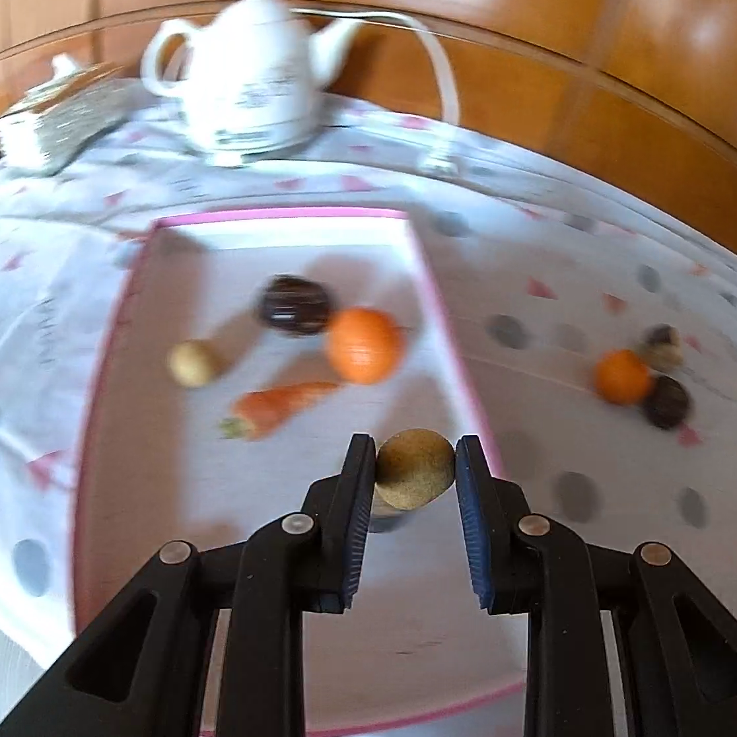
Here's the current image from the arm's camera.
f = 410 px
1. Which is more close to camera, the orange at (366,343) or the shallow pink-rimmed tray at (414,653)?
the shallow pink-rimmed tray
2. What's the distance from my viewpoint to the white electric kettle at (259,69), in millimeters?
292 mm
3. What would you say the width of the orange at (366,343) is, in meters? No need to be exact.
0.04 m
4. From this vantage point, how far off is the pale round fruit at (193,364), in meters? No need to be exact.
0.18 m
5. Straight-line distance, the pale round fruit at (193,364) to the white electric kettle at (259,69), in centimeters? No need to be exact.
28 cm
